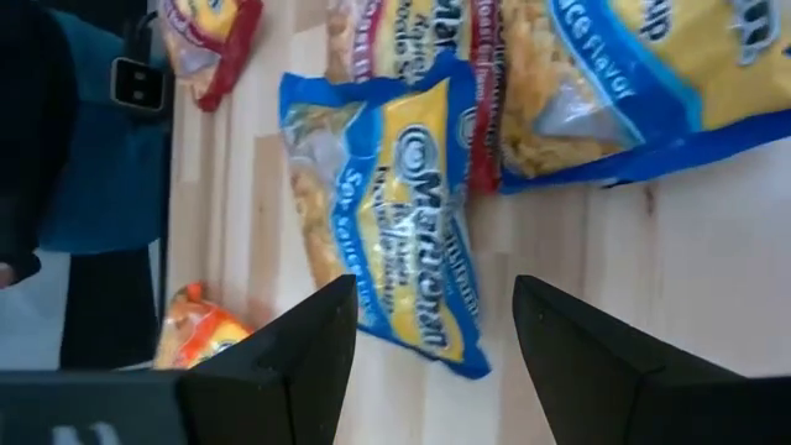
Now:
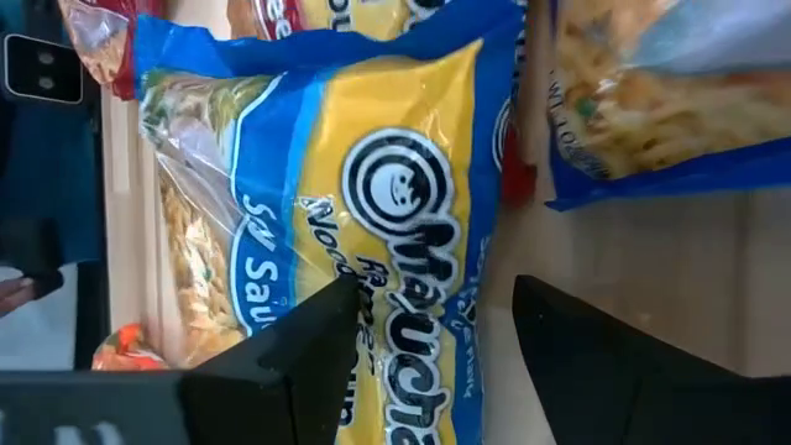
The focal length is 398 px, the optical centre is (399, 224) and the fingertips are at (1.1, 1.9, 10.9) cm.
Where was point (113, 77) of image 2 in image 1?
[201, 95]
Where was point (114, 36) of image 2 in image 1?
[207, 67]
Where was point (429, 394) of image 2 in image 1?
[439, 294]
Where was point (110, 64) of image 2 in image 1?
[201, 86]
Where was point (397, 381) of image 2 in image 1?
[421, 287]
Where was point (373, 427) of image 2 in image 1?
[407, 315]
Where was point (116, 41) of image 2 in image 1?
[208, 70]
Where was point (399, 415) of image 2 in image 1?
[422, 307]
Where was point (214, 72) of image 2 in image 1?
[330, 103]
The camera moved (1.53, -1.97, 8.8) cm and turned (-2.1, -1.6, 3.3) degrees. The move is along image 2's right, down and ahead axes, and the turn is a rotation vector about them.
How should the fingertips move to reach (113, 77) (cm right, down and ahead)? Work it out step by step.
Same point in image 1: (201, 95)
Lens distortion: small
With the camera's turn undone = (201, 95) rotated by (2.1, 1.6, -3.3) degrees = (205, 92)
Parallax in x = 205 - 113 = 92 px
Pixels from centre = 205 - 399 = -194 px
Depth = (focal length * move right - pixels from centre * move ahead) / parallax = (398 * 1.53 - (-194) * 8.8) / 92 = (608.94 - (-1707.2)) / 92 = 2316.14 / 92 = 25.2 cm
Right of the camera ≈ -18.5 cm
Down from the camera ≈ -9.5 cm
Offset = (right, down, depth) - fingertips = (-18.5, -9.5, 25.2) - (1.1, 1.9, 10.9) = (-19.6, -11.4, 14.3) cm
Would the fingertips close on that exact spot? no
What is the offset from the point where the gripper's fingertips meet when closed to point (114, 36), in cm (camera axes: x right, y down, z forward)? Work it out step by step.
Same point in image 1: (207, 67)
Lens distortion: small
With the camera's turn undone = (207, 67) rotated by (2.1, 1.6, -3.3) degrees = (209, 63)
Parallax in x = 209 - 114 = 95 px
Pixels from centre = 209 - 399 = -190 px
Depth = (focal length * move right - pixels from centre * move ahead) / parallax = (398 * 1.53 - (-190) * 8.8) / 95 = (608.94 - (-1672)) / 95 = 2280.94 / 95 = 24.0 cm
Right of the camera ≈ -17.5 cm
Down from the camera ≈ -11.5 cm
Offset = (right, down, depth) - fingertips = (-17.5, -11.5, 24.0) - (1.1, 1.9, 10.9) = (-18.6, -13.4, 13.1) cm
Would the fingertips close on that exact spot? no
